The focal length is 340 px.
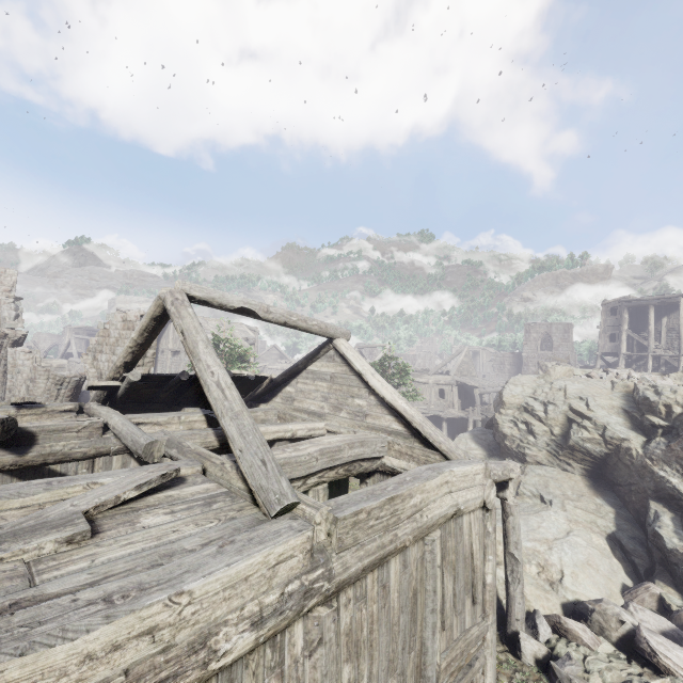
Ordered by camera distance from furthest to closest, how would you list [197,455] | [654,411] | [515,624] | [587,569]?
[654,411] → [587,569] → [515,624] → [197,455]

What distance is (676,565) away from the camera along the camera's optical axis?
9.06 metres

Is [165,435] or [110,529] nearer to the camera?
[110,529]

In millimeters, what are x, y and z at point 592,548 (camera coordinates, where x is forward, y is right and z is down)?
(10758, 7917, 6505)

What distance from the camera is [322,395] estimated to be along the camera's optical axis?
10.3 m

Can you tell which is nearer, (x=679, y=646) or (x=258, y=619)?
(x=258, y=619)

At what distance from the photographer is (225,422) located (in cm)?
476

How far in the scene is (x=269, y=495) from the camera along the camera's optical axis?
3971 millimetres

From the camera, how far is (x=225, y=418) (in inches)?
188

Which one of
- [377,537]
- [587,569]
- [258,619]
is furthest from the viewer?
[587,569]

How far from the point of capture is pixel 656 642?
7.14 m

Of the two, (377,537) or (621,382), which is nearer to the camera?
(377,537)

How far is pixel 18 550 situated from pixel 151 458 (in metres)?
3.70

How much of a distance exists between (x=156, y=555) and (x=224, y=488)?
1655 millimetres

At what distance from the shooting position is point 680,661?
22.4 ft

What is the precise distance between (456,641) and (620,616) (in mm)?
5040

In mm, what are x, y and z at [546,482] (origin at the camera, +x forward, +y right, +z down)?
(13734, 8262, 5687)

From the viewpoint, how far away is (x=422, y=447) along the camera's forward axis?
7.74m

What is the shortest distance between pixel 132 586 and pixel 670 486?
14.1 metres

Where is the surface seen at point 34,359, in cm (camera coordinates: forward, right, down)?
(1630, -1464, 84)

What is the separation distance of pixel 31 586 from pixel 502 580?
11.1 metres

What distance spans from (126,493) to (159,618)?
6.17 feet

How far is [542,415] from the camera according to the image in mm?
14938
